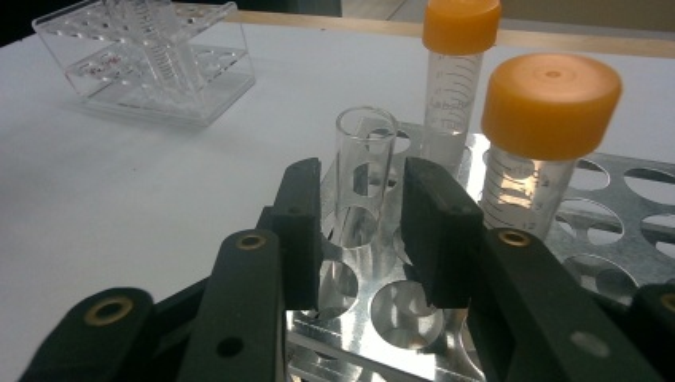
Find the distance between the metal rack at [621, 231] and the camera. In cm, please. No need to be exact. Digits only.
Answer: 10
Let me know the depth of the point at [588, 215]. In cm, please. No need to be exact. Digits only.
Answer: 11
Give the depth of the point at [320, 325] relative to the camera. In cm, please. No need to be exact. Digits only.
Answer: 8
